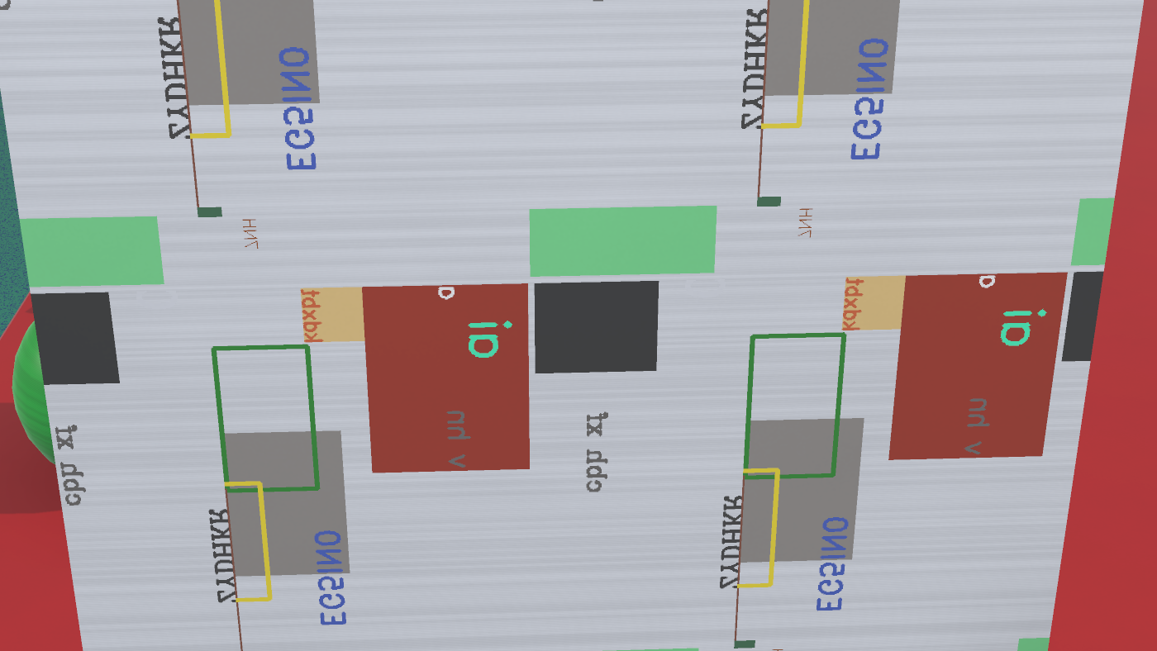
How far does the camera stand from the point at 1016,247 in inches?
14.67

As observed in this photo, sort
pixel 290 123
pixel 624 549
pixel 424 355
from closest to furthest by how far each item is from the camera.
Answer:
pixel 290 123 → pixel 424 355 → pixel 624 549

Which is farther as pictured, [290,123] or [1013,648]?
[1013,648]

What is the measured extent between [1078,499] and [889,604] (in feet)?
0.858

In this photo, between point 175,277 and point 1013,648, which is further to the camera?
point 1013,648

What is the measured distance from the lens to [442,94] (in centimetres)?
35.2

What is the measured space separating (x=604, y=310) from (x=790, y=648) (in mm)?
91

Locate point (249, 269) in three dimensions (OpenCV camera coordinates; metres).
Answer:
(-0.061, -0.010, 0.367)

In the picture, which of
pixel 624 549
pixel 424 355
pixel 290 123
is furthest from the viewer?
pixel 624 549

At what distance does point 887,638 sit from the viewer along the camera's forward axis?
0.416 metres

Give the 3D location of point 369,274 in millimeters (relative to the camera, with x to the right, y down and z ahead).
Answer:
(-39, -9, 368)

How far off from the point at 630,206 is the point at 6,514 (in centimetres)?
35.1

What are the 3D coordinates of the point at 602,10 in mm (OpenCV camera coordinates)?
(4, -55, 346)

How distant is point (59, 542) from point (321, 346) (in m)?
0.287

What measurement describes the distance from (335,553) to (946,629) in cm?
12.8

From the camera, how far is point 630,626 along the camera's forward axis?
0.411m

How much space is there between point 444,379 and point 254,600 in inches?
2.54

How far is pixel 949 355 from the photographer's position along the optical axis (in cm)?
38.3

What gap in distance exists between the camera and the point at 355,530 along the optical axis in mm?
396

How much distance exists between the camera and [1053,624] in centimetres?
59.5

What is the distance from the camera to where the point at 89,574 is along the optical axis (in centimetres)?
39.8

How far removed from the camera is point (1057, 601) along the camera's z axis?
605mm
